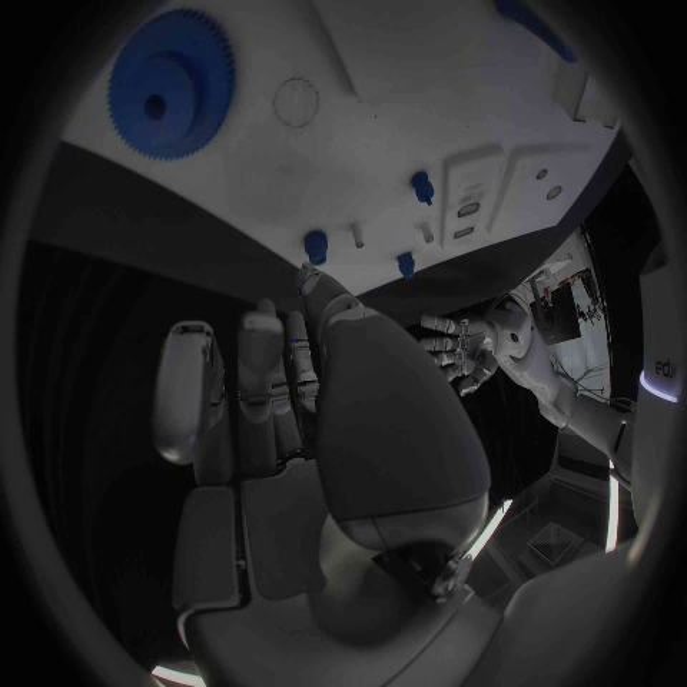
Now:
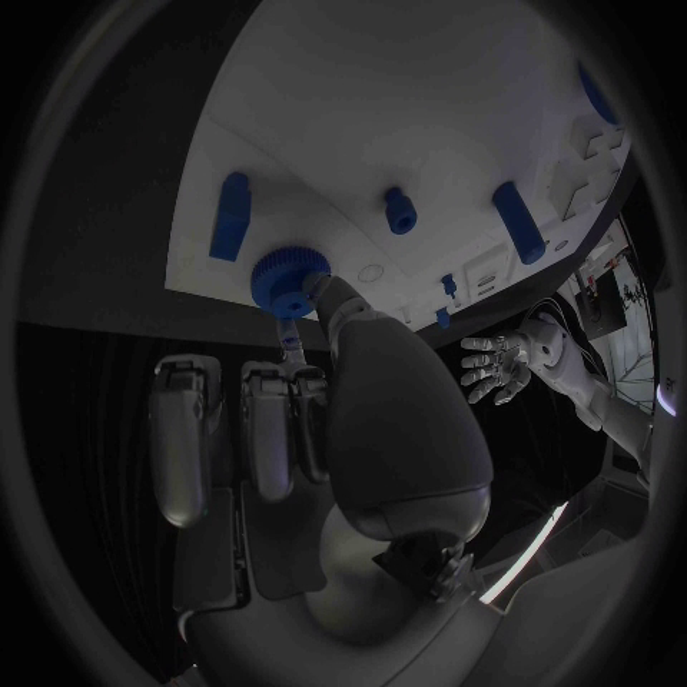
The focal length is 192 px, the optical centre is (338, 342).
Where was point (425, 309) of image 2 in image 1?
[386, 245]
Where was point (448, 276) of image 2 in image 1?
[423, 174]
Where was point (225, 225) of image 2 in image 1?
moved
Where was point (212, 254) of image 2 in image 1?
moved
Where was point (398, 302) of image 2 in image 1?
[347, 208]
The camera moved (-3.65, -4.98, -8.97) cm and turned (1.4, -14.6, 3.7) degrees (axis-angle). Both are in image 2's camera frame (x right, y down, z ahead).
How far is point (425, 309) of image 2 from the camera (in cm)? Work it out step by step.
Match in image 1: (386, 245)
Lens distortion: too large to triangulate
Estimated depth ≈ 28.0 cm
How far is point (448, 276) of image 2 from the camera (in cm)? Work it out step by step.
Match in image 1: (423, 174)
Lens distortion: too large to triangulate
Estimated depth ≈ 19.4 cm
